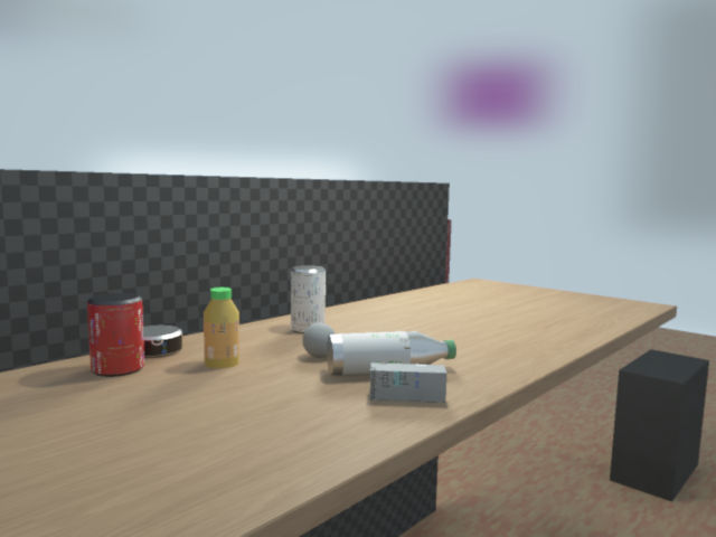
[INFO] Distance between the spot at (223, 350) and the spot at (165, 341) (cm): 11.6
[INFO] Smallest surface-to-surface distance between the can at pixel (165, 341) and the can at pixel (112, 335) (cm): 2.1
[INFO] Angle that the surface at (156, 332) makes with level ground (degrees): 2
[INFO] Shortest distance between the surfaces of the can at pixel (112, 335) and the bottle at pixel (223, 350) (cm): 8.7
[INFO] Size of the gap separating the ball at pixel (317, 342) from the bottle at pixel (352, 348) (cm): 3.4
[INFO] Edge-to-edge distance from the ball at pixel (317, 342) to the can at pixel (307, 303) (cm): 11.6
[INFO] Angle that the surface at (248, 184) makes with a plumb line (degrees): 0
